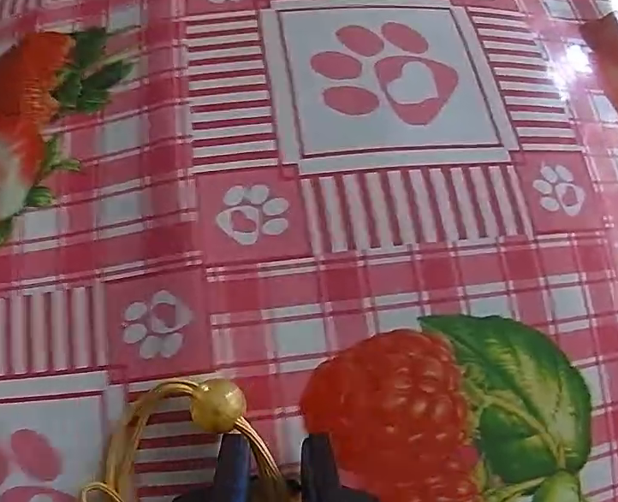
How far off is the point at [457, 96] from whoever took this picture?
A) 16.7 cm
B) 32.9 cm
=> A)
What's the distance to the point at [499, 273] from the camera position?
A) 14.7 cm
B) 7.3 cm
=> A)
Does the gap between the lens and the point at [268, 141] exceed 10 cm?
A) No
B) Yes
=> B)
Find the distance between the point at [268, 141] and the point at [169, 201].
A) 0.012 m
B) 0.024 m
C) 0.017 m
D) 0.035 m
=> D)
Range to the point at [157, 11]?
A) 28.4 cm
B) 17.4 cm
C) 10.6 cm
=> B)
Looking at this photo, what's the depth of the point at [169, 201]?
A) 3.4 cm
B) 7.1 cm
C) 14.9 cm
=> C)
